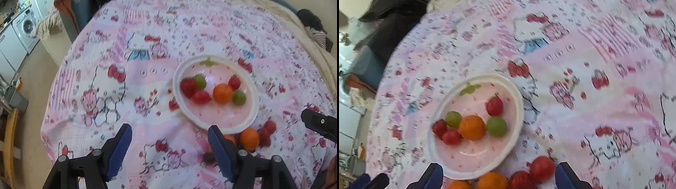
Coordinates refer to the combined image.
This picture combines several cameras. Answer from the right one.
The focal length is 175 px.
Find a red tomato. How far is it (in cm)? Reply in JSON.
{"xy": [542, 169], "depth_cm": 19.8}
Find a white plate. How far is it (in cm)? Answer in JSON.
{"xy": [517, 129], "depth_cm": 24.3}
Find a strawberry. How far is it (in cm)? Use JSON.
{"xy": [523, 186], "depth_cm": 19.6}
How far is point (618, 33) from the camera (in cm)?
21.6
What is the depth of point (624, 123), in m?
0.18
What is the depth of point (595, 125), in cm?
20.1
